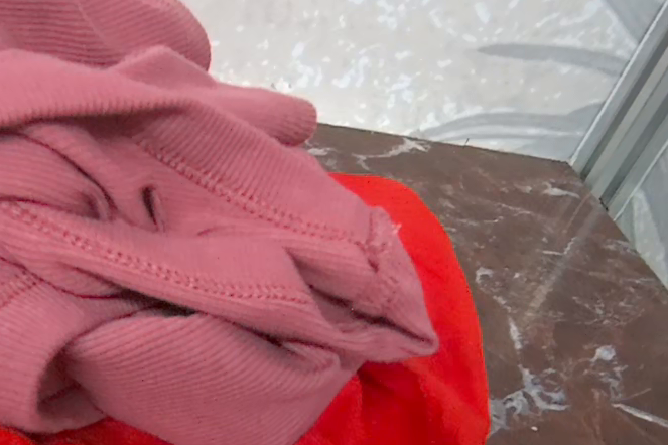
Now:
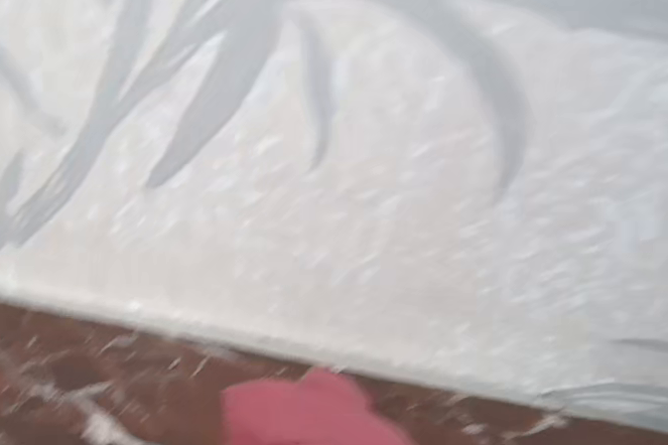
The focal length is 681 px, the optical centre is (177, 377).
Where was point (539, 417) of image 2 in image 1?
[396, 142]
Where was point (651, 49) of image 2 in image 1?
out of view
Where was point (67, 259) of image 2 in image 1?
out of view
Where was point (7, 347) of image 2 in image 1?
out of view
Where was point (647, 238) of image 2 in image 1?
out of view
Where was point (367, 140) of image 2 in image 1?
out of view
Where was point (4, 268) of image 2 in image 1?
out of view
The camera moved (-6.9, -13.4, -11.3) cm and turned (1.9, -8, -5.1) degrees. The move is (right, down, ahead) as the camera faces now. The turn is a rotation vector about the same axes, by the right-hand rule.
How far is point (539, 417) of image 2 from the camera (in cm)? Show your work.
Same point in image 1: (396, 142)
Lens distortion: small, but non-square pixels can throw off triangulation
Estimated depth ≈ 50.8 cm
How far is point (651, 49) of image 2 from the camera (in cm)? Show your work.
Same point in image 1: out of view, so can't triangulate
Estimated depth ≈ 39.1 cm
